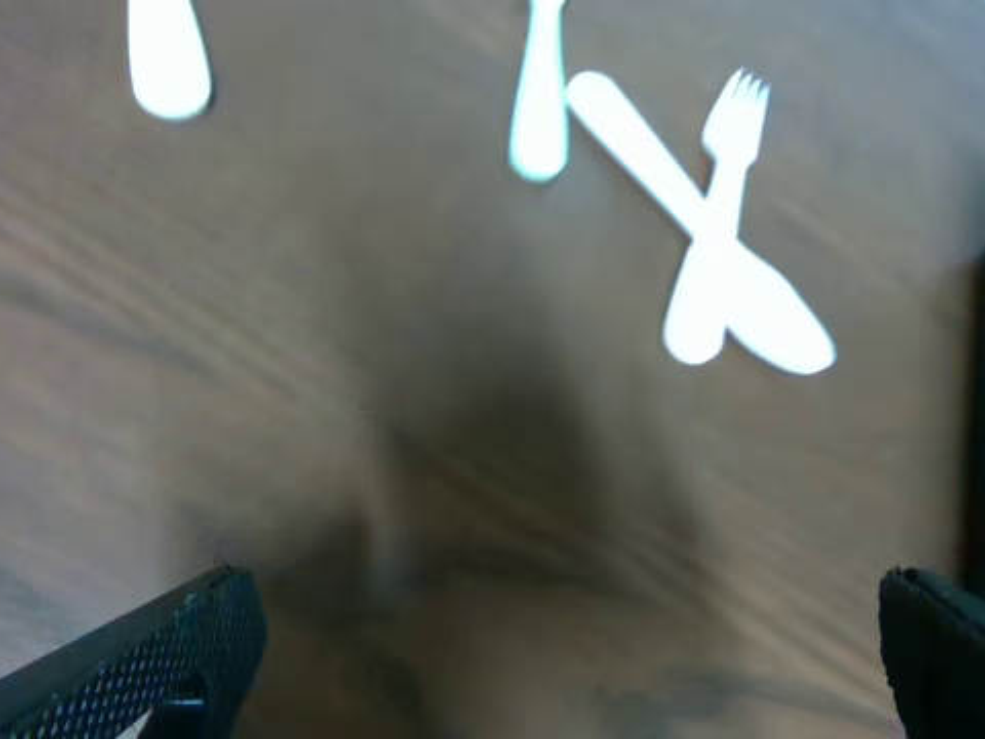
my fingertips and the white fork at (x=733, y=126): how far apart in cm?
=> 27.9
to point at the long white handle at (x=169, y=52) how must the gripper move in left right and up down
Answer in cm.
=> left by 13.3; up by 7.1
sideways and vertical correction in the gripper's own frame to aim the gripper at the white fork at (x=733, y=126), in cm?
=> right by 8.2; up by 3.7
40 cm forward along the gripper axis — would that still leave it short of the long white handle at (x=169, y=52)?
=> No.
